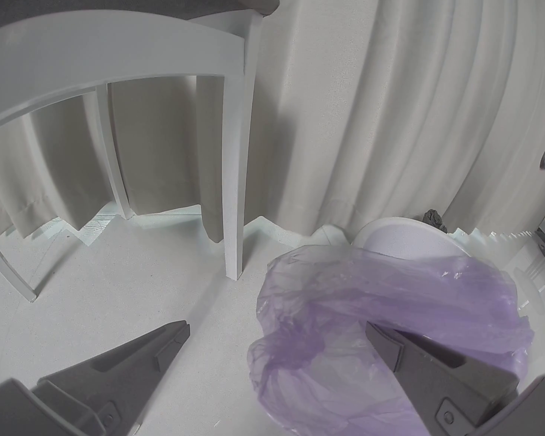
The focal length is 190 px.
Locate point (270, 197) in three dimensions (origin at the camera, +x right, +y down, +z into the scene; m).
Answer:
(-0.005, -0.052, 0.481)

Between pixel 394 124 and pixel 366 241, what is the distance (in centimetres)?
31.0

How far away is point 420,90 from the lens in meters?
0.267

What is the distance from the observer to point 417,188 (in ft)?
1.399

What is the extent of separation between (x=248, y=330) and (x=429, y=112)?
0.585 meters

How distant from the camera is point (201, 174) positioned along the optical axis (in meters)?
0.360

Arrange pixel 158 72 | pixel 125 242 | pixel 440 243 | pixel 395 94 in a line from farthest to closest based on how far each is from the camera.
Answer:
pixel 125 242 > pixel 395 94 > pixel 440 243 > pixel 158 72

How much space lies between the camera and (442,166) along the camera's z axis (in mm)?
396

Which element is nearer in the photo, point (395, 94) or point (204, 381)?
point (204, 381)

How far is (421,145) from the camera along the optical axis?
1.197ft

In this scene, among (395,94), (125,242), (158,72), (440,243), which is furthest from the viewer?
(125,242)

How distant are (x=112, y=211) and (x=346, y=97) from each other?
2.167 ft

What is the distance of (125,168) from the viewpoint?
39.8 cm

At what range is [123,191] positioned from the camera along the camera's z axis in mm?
439

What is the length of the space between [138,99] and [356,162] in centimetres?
50.0

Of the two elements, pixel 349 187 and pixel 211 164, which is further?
pixel 349 187

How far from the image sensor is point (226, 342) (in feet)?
0.957

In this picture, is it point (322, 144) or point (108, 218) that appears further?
point (108, 218)

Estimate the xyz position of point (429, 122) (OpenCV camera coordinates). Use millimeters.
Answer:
(348, -217, 333)

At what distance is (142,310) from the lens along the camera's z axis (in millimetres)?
305

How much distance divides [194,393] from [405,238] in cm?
38.4

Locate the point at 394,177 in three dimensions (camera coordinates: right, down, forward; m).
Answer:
(0.269, -0.092, 0.380)

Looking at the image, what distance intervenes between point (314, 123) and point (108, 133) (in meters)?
0.455
